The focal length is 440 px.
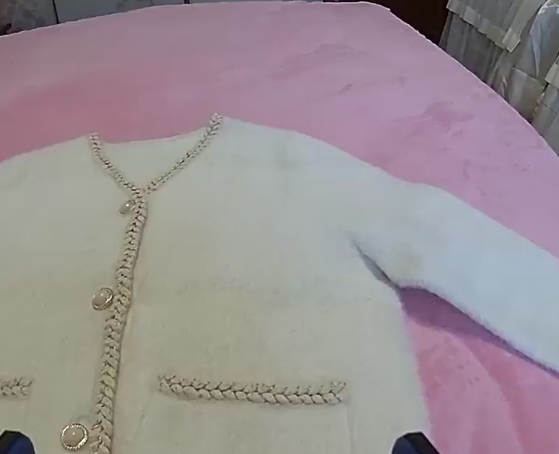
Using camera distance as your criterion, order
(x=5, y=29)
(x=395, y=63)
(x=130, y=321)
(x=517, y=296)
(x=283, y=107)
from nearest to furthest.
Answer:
(x=130, y=321)
(x=517, y=296)
(x=283, y=107)
(x=395, y=63)
(x=5, y=29)

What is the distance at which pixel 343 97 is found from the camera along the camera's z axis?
71.8 cm

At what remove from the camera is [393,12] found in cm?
259.5

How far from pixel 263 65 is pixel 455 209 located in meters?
0.532

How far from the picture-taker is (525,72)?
123.9 cm

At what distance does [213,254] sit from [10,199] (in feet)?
0.950

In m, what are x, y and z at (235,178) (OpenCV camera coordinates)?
(-0.051, -0.058, 0.504)

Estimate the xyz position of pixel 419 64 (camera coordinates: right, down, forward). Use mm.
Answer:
(325, -379, 909)

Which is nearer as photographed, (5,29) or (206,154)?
(206,154)

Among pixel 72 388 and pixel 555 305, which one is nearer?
pixel 72 388

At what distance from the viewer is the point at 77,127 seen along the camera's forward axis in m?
0.634

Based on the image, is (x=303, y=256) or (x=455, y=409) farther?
(x=303, y=256)

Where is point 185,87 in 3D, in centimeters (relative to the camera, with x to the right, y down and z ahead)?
(-16.2, -25.8, 74.7)

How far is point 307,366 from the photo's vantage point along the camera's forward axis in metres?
0.317

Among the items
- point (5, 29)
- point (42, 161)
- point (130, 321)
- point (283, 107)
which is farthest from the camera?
point (5, 29)

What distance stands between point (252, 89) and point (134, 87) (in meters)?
0.224

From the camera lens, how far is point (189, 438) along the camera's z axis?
26.3 cm

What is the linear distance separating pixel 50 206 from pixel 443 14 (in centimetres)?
297.1

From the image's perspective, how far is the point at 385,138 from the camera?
2.001 feet

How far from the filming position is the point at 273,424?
278mm

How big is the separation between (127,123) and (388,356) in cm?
52.1

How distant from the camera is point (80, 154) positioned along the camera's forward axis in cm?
54.7

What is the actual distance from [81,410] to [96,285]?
0.127 metres
